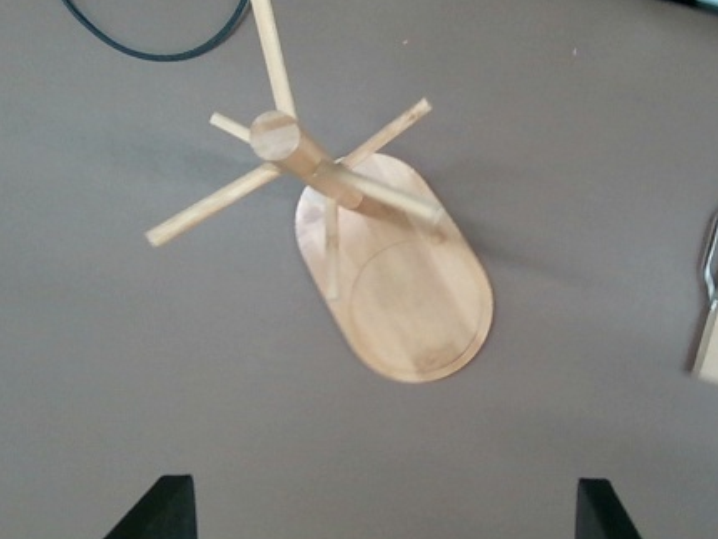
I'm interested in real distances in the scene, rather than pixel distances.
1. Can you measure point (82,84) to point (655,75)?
Around 0.528 m, point to point.
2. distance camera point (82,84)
0.624 m or so.
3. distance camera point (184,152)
The depth is 0.615 m.
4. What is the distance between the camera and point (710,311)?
0.551 m or so.
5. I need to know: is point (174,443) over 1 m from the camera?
no
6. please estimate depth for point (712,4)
Estimated at 0.566 m.
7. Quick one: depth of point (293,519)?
I'd estimate 0.604 m.
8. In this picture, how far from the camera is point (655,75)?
It's about 0.567 m away.
